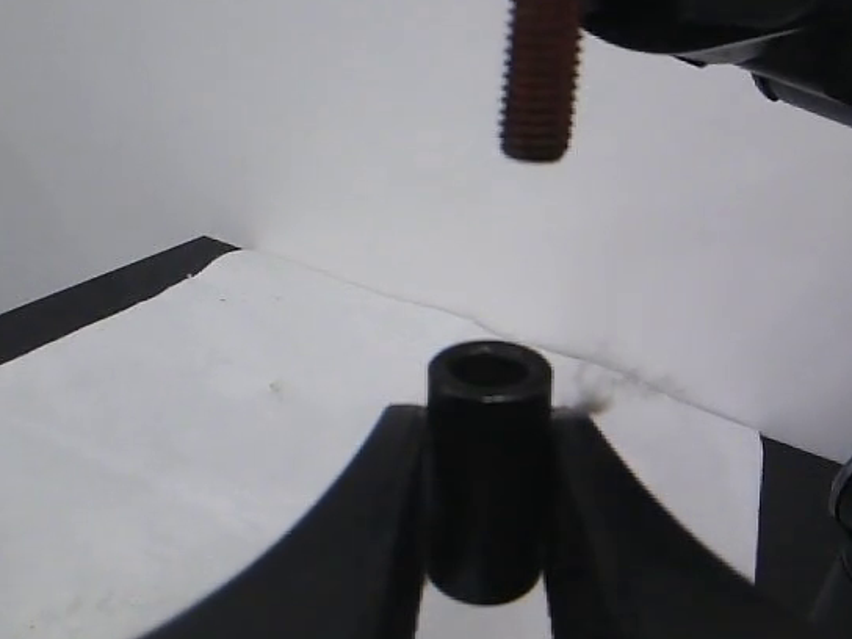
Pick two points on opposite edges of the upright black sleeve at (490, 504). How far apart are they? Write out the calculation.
Real size ≈ 3.6 cm
Edges: (489, 341), (492, 605)
Size in pixels = √((492 - 489)² + (605 - 341)²) = 264 px
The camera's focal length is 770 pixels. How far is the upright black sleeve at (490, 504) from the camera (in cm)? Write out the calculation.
Distance = focal length × real size / size in pixels = 770 × 3.6 / 264 = 10.5 cm
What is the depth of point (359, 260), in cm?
83.2
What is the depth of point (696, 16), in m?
0.138
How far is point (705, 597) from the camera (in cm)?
6.9
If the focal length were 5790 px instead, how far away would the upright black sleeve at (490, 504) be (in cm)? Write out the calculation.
Distance = focal length × real size / size in pixels = 5790 × 3.6 / 264 = 79.0 cm
